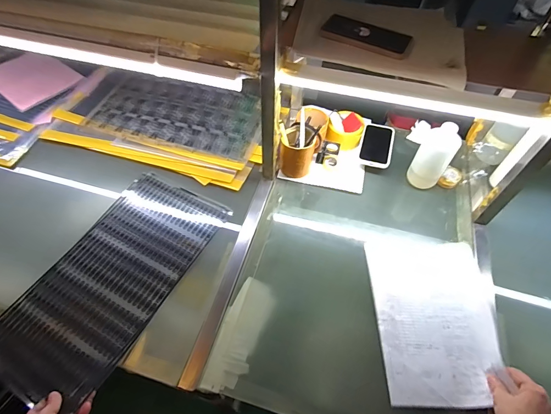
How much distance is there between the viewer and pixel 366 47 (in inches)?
23.96

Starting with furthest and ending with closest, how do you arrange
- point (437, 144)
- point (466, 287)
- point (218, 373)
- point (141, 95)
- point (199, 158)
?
point (141, 95) → point (199, 158) → point (437, 144) → point (466, 287) → point (218, 373)

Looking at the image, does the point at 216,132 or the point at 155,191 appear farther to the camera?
the point at 216,132

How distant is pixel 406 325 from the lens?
0.622 m

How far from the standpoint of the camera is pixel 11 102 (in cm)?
99.3

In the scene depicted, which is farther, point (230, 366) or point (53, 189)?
point (53, 189)

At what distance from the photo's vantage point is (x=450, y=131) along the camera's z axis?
707 mm

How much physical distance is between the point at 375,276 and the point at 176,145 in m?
0.610

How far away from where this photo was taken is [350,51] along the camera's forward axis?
0.611m

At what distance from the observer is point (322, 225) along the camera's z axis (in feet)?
2.497

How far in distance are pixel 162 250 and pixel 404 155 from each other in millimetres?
679

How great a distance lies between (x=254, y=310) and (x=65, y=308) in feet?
1.227

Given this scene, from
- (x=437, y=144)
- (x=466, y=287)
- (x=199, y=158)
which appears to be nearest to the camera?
(x=466, y=287)

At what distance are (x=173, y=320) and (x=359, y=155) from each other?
0.593 m

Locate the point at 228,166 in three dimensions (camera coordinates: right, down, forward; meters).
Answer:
(-0.124, -0.107, 0.844)

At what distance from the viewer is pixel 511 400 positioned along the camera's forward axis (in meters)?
0.476

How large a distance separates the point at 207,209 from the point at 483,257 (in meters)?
0.630

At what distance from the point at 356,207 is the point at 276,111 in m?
0.307

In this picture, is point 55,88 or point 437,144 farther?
point 55,88

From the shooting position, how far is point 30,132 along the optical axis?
0.927m

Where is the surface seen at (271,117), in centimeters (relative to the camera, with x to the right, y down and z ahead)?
(-0.8, -18.4, 66.8)

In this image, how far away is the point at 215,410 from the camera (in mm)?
1231

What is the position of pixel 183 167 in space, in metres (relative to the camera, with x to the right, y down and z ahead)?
(-0.245, -0.104, 0.853)
